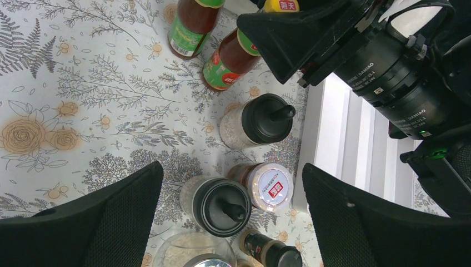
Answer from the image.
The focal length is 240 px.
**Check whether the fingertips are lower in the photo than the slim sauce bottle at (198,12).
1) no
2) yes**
2) yes

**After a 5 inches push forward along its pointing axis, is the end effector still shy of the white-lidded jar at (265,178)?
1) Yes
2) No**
2) No

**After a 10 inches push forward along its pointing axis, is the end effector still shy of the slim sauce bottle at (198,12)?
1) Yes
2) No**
2) No

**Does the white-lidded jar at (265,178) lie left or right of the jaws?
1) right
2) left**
1) right

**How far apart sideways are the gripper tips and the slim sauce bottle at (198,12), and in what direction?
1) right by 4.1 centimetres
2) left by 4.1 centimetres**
2) left by 4.1 centimetres

